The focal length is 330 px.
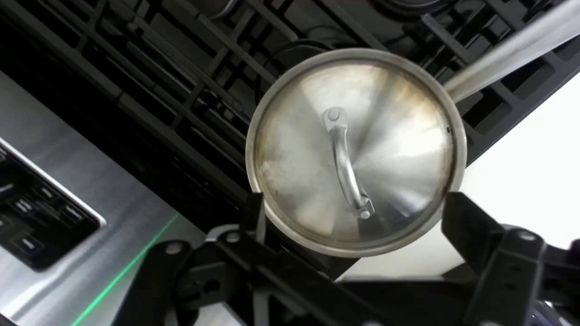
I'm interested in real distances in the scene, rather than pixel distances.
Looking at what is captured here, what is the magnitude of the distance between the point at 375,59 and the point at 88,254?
285 mm

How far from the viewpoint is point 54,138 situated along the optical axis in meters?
0.33

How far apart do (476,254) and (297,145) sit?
0.549 ft

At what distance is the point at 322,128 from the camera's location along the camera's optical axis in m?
0.27

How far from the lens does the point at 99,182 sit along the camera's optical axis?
13.03 inches

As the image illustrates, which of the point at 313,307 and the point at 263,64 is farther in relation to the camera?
the point at 263,64

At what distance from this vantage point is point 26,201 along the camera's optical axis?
0.28m

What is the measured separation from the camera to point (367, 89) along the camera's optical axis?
253mm

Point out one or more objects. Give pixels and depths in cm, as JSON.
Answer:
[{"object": "silver lid", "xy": [366, 150], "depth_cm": 26.5}]

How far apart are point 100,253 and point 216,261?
0.768ft

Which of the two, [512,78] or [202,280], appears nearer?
[202,280]

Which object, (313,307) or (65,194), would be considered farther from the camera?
(65,194)

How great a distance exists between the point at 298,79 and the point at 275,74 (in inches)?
5.49

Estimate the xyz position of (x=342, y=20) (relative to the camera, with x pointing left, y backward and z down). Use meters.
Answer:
(-0.054, -0.359, -0.156)

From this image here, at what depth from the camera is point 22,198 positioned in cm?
28.5

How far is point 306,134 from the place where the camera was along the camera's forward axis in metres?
0.27

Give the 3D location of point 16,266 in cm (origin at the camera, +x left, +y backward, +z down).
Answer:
(21.0, -25.3, 7.8)

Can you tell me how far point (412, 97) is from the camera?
0.25m
